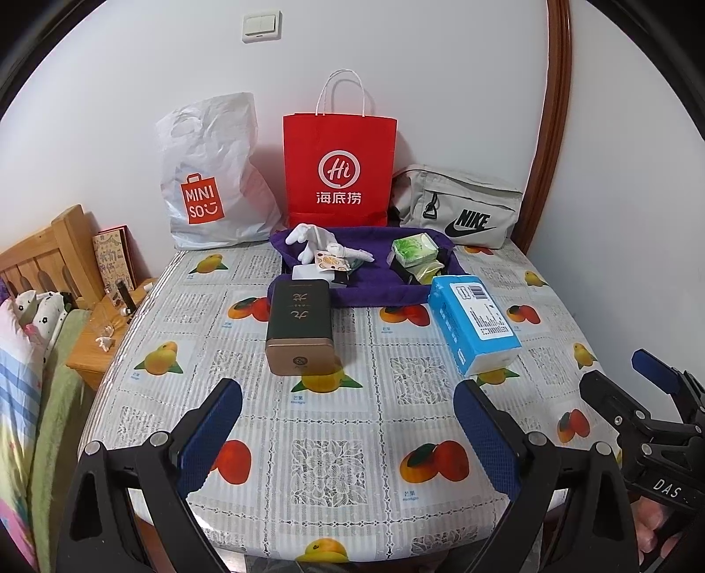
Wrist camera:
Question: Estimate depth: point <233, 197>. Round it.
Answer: About 18 inches.

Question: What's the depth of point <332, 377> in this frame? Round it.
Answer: About 14 inches.

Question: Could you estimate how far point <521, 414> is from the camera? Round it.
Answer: About 12 inches.

